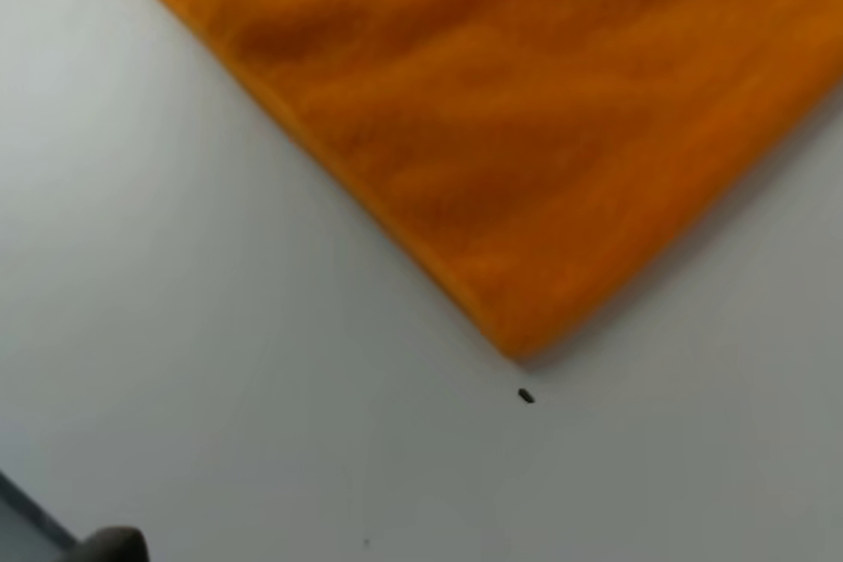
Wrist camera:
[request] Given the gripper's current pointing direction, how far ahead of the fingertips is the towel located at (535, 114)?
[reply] About 228 mm.
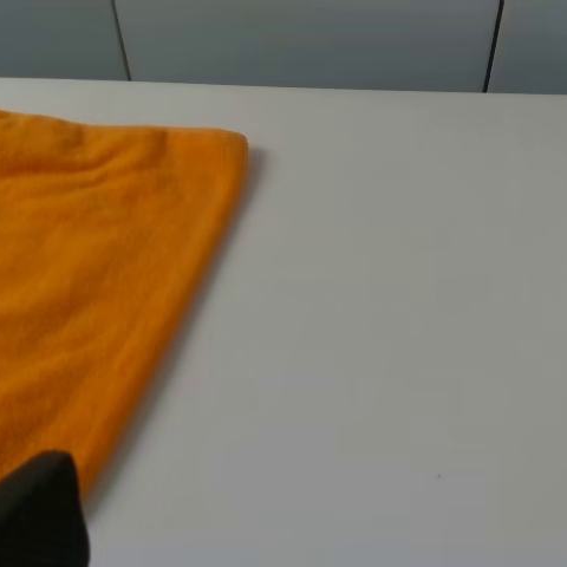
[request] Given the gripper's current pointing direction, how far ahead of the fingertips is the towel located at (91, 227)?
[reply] About 401 mm.
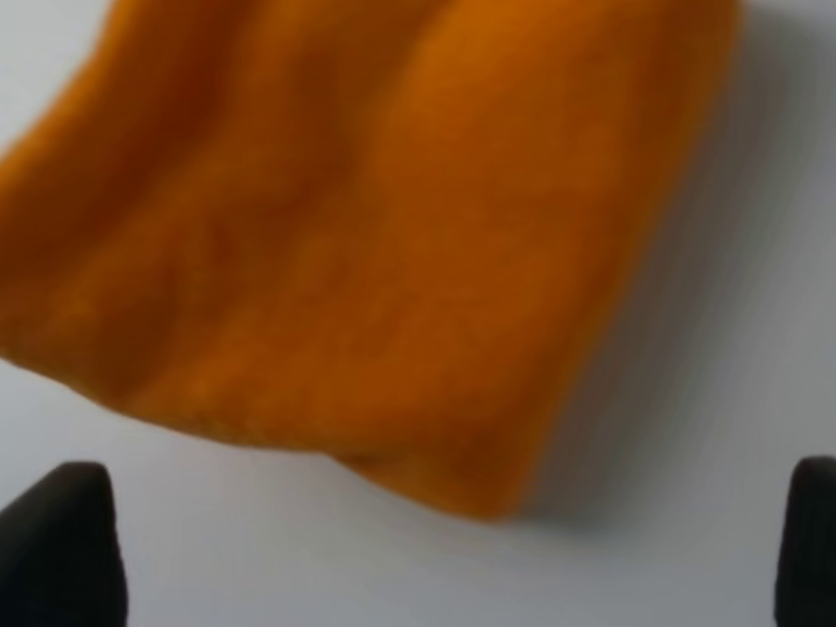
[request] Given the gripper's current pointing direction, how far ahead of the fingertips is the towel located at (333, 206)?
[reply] About 160 mm.
